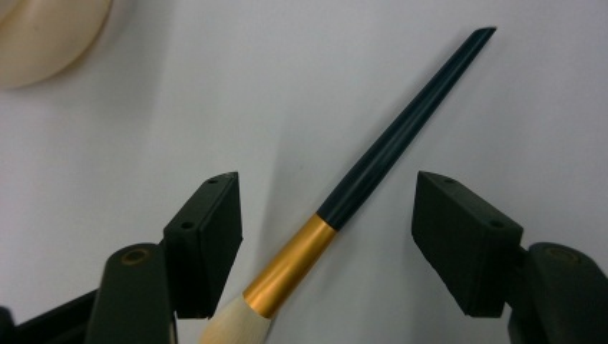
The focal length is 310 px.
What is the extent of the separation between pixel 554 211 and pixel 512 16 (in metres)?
0.083

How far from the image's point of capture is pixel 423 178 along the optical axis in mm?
96

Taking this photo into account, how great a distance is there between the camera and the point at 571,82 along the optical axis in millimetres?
127

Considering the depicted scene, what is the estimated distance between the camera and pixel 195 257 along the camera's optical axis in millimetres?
68

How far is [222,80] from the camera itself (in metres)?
0.134

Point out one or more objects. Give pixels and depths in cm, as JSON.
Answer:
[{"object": "brush", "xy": [380, 154], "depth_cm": 12.4}, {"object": "pot", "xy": [43, 36], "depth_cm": 11.3}]

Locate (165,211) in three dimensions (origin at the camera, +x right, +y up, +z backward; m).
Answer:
(-0.061, -0.017, -0.137)

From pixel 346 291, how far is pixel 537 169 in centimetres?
9.5

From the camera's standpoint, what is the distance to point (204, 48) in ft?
0.441

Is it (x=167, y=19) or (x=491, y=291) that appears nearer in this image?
(x=491, y=291)

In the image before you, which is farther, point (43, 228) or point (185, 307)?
point (43, 228)

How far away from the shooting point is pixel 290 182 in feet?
0.439

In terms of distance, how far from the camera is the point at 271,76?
133 mm

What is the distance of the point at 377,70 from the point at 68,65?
0.136m

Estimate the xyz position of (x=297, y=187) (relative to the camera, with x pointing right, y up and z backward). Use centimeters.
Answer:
(-0.3, -0.6, -13.4)

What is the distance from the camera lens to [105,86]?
13.7cm

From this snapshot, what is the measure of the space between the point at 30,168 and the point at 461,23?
199 millimetres
